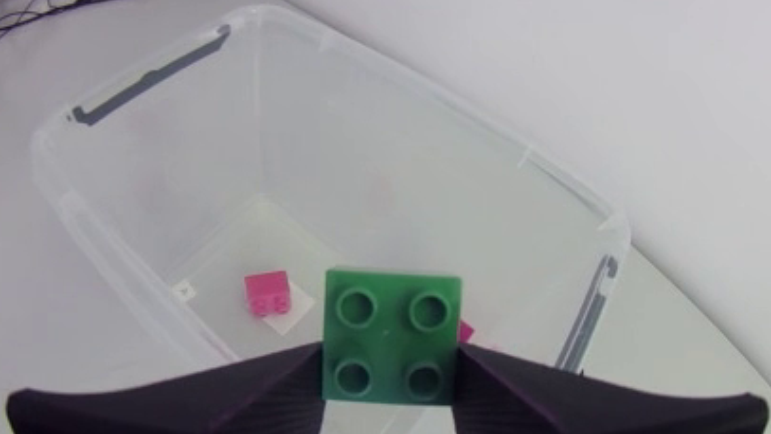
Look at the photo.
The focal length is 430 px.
Input: What's the actual width across the green brick at column 393, row 313, in millimetres? Number only.
Output: 31
Input: Tell me the distance from the viewpoint to the green brick at column 393, row 313. Answer in millimetres. Number only.
Output: 98
